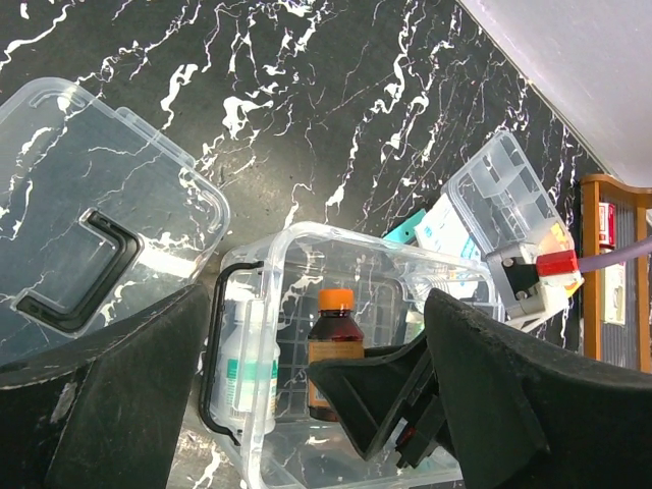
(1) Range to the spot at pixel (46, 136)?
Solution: Roughly 283 millimeters
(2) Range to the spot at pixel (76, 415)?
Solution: Roughly 71 millimeters
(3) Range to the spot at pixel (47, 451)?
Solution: Roughly 64 millimeters
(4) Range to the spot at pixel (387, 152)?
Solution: Roughly 446 millimeters
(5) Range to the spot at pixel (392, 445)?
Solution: Roughly 267 millimeters
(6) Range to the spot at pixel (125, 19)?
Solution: Roughly 318 millimeters
